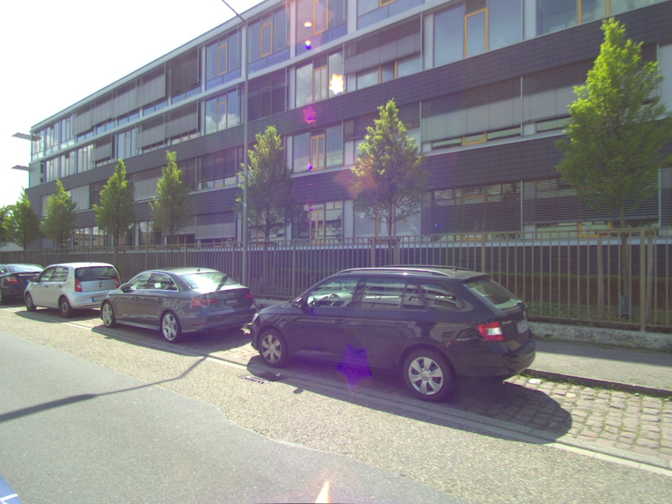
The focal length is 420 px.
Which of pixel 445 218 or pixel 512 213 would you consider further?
pixel 445 218

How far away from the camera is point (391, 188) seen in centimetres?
1077

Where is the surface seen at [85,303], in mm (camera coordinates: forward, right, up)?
(11091, -6877, -1385)

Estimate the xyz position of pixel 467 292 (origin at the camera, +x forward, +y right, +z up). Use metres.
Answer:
(4.73, 1.44, -0.43)

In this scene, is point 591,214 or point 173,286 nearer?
point 173,286

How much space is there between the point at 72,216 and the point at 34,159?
2866 centimetres

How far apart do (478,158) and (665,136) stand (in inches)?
348

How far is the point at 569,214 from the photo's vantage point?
15.2 metres

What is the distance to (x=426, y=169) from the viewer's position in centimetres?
1078

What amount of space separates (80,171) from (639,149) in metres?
41.8

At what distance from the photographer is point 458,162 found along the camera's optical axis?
17295mm

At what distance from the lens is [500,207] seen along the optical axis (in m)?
16.6

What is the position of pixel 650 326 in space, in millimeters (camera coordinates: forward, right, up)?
(7001, 4964, -1151)

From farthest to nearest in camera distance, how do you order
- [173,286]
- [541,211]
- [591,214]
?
[541,211]
[591,214]
[173,286]

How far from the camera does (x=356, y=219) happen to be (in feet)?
67.1

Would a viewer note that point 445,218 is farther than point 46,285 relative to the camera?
Yes

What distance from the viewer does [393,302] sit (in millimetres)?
5078

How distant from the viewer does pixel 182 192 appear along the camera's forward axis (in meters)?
17.1

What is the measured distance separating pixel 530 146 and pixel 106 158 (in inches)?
1335

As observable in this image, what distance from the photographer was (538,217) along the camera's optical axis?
15.7 meters

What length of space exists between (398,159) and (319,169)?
35.4 feet

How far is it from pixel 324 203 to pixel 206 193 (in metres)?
9.39

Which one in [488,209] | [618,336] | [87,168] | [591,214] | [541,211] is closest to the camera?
[618,336]
